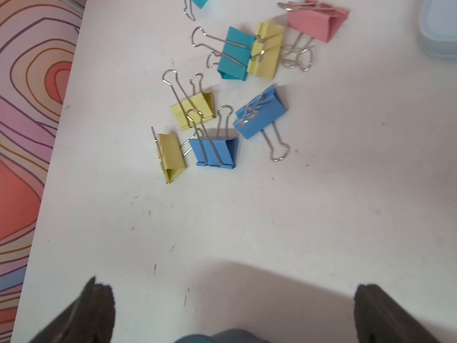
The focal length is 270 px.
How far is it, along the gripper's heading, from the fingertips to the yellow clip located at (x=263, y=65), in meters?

0.232 m or so.

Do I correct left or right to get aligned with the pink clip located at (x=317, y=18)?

Should be right.

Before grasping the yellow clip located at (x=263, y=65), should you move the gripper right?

yes

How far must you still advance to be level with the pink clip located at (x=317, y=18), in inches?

Estimated 8.8 in.

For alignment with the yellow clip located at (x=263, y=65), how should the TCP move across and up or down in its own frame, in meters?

Move the gripper 0.025 m to the right and 0.033 m up.

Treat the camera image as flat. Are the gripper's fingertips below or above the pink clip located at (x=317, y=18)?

In the camera image, the gripper's fingertips are below the pink clip located at (x=317, y=18).

